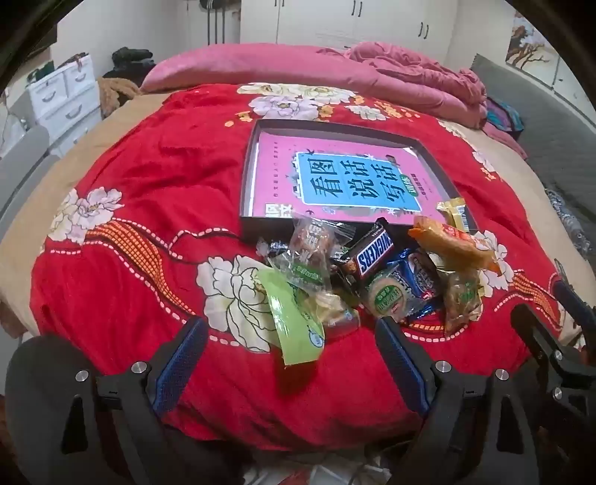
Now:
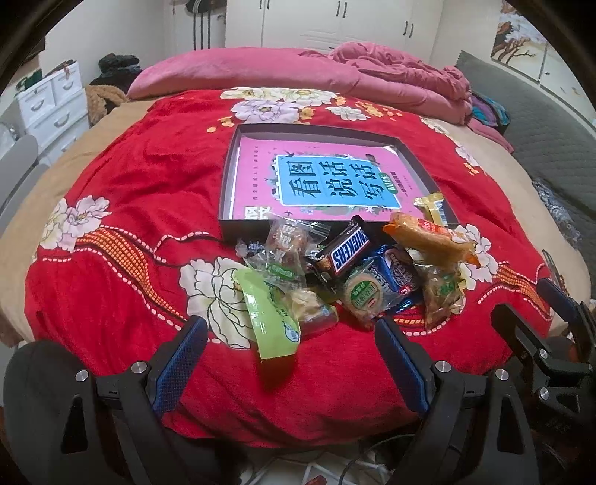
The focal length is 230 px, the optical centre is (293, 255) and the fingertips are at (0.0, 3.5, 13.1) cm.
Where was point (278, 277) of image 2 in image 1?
[301, 279]
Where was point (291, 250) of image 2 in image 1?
[317, 251]
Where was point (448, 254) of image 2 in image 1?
[470, 261]
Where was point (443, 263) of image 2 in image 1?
[464, 270]
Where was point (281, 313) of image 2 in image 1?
[305, 316]
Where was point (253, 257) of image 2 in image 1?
[277, 258]
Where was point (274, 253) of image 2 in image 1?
[299, 254]
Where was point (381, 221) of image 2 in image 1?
[406, 225]
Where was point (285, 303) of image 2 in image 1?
[307, 305]
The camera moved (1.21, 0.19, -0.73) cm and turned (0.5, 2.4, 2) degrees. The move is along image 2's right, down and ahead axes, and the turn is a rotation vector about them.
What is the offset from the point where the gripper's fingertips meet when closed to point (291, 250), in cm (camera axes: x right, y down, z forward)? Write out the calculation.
Same point in image 1: (317, 251)
Lens distortion: small
Corrected for the turn = (317, 251) rotated by (-0.5, -2.4, -2) degrees = (307, 252)
Shift in x = 307 - 291 = 16 px
Pixels from centre = 307 - 293 = 14 px
Depth = (focal length · move right - pixels from centre · move ahead) / shift = (230 · 1.21 - 14 · (-0.73)) / 16 = (278.3 - (-10.22)) / 16 = 288.52 / 16 = 18.0 cm
Right of the camera = (x - centre x) · depth / focal length = (291 - 293) · 18.0 / 230 = -0.2 cm
Down from the camera = (y - centre y) · depth / focal length = (250 - 255) · 18.0 / 230 = -0.4 cm
From the fingertips = (right, down, depth) - fingertips = (-0.2, -0.4, 18.0) - (0.0, 3.5, 13.1) = (-0.2, -3.9, 4.9) cm
Is that point where the fingertips would close? no
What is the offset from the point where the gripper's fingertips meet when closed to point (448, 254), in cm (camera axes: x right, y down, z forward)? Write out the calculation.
Same point in image 1: (470, 261)
Lens distortion: too large to triangulate
Estimated depth ≈ 17.8 cm
Right of the camera ≈ 14.3 cm
Down from the camera ≈ -0.1 cm
From the fingertips = (right, down, depth) - fingertips = (14.3, -0.1, 17.8) - (0.0, 3.5, 13.1) = (14.3, -3.6, 4.7) cm
Is that point where the fingertips would close? no
